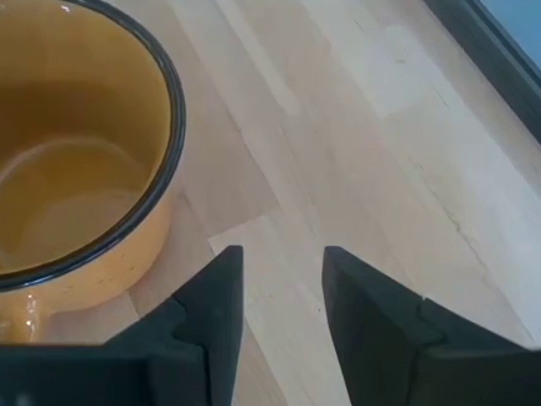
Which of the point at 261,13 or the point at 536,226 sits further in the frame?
the point at 261,13

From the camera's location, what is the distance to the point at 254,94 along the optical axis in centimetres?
26.1

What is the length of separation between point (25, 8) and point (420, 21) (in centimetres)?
28.0

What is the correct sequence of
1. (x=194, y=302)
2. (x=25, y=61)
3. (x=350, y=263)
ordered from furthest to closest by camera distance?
(x=25, y=61), (x=350, y=263), (x=194, y=302)

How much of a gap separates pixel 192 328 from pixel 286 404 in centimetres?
15.1

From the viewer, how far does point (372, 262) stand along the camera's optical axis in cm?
22.9

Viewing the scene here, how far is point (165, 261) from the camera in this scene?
0.675 ft

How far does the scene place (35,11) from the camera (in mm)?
142

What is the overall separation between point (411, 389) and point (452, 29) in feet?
1.067

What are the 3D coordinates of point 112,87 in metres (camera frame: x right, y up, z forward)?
(-0.069, 0.050, 0.169)

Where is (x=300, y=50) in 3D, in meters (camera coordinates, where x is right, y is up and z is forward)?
(0.021, 0.107, 0.285)

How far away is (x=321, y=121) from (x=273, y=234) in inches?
3.40

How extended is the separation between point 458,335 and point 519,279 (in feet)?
0.712

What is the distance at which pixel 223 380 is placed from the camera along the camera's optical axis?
0.237ft

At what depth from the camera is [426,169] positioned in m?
0.263

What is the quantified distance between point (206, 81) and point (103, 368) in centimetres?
24.6

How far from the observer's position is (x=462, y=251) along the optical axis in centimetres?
24.3

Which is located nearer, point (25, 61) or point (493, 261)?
point (25, 61)

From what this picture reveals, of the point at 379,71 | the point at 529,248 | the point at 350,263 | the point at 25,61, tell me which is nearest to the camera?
the point at 350,263

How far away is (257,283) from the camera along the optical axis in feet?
0.691

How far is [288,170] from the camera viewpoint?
24.3 centimetres

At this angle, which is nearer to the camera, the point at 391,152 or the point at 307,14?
the point at 391,152

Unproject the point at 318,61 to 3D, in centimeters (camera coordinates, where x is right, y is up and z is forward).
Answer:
(3.3, 9.9, 28.3)
